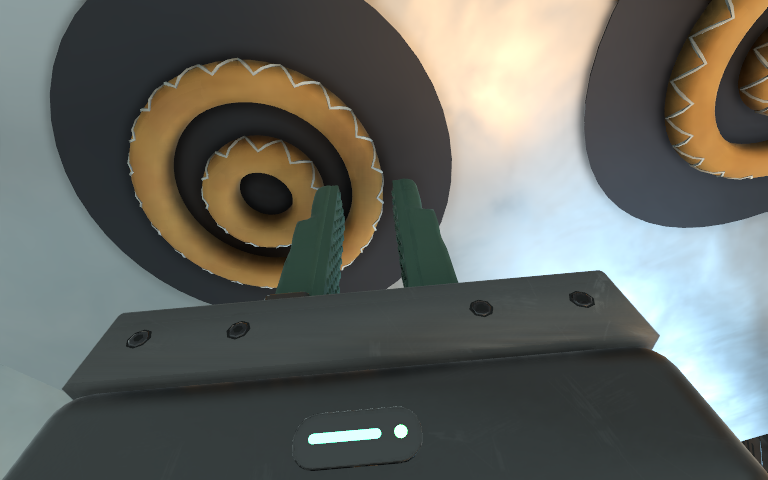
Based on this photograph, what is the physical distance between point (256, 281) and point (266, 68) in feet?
0.380

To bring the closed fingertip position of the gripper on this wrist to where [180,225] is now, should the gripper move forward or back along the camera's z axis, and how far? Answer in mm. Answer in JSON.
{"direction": "forward", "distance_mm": 19}

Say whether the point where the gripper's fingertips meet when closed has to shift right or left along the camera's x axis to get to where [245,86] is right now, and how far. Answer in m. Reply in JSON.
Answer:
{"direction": "left", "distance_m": 0.050}

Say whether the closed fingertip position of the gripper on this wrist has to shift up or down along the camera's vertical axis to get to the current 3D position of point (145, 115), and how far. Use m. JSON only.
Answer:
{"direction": "up", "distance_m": 0.036}

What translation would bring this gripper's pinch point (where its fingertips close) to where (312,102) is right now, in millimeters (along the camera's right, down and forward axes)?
(-23, -41, -14)

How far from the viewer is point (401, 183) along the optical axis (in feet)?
0.497

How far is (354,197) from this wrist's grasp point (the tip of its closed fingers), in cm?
1.8

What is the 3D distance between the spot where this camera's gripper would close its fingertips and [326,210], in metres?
0.030

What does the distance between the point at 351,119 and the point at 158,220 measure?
112 mm

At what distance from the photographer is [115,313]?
0.778 feet

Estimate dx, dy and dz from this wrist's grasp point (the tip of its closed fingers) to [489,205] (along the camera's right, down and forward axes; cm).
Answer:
(7.0, -0.2, 4.1)

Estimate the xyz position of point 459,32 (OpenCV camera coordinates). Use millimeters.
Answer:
(33, -91, 153)

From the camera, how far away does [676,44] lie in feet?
0.512

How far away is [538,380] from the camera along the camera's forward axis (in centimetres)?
5.7

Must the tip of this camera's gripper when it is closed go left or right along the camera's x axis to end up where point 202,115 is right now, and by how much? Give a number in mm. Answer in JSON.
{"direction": "left", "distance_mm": 78}

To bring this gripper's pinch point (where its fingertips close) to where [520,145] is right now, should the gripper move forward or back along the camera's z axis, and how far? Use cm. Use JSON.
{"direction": "forward", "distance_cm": 2.1}

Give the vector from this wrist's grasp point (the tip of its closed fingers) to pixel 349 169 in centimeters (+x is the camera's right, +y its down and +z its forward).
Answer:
(-0.9, -1.6, 0.6)

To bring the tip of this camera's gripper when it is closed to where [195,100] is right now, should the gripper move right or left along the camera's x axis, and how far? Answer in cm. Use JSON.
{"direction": "left", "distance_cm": 7.2}

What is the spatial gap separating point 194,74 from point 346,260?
0.112 meters

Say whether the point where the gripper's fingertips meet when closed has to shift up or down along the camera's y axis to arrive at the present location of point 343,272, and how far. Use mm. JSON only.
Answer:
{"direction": "down", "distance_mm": 39}
